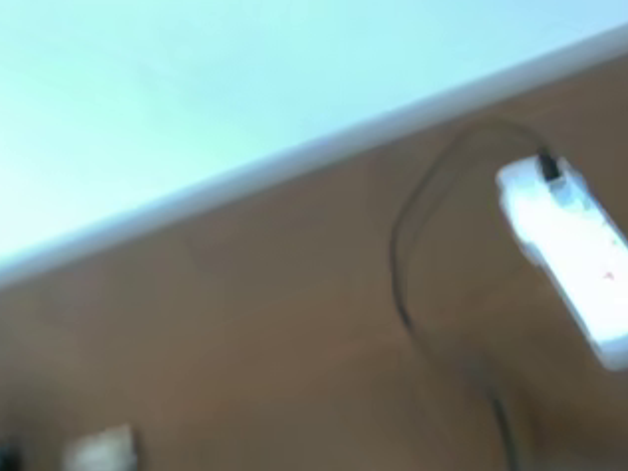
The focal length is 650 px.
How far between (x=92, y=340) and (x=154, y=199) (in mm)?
220

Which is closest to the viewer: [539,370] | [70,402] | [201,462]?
[539,370]

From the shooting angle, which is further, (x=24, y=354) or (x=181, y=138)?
(x=181, y=138)

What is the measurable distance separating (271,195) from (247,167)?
74mm

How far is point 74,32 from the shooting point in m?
0.71

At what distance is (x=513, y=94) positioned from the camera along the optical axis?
0.75 metres

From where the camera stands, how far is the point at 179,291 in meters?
0.72

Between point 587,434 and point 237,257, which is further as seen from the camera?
point 237,257

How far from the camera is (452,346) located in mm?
535

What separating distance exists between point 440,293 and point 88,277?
1.477 ft

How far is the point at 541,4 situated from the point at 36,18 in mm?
560

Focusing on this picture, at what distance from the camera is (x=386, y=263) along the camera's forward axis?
2.071ft

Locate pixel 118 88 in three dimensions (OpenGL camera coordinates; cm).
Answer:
(-22.6, 17.0, -75.0)

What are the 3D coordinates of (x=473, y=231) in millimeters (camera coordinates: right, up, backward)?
(154, 4, -620)

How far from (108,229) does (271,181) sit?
235 mm

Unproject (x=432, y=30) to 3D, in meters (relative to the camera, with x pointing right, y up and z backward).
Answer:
(0.136, 0.236, -0.744)

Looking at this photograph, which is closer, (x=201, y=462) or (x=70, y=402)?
(x=201, y=462)

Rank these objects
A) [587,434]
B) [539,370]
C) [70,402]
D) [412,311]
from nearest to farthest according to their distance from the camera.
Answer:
1. [587,434]
2. [539,370]
3. [412,311]
4. [70,402]

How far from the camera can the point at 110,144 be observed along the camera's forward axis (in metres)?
0.80

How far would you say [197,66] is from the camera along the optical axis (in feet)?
2.44

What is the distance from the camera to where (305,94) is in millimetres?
779

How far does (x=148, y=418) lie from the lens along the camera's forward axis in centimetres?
59.7

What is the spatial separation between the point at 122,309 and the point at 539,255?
1.479 feet
